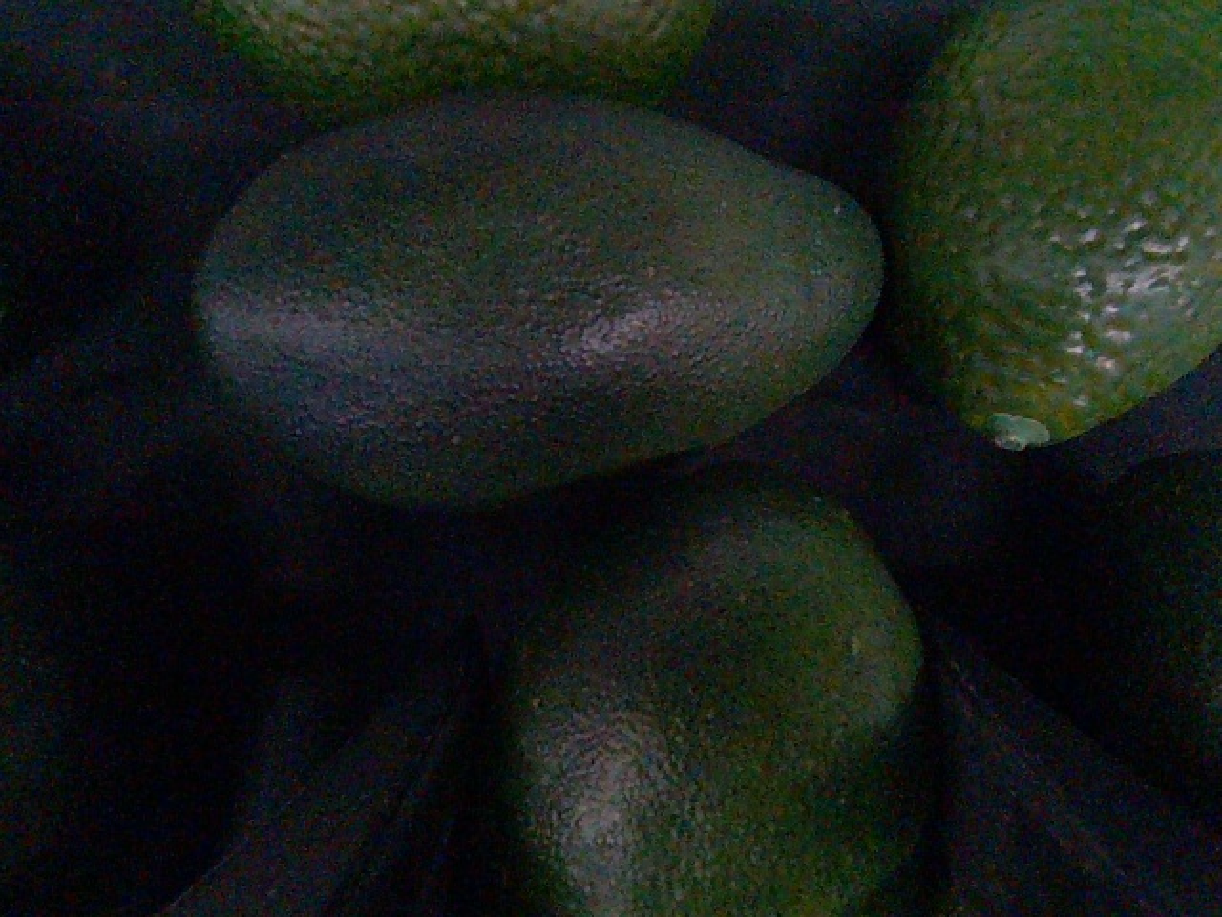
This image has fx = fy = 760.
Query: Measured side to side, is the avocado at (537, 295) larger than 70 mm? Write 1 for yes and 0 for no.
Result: 0
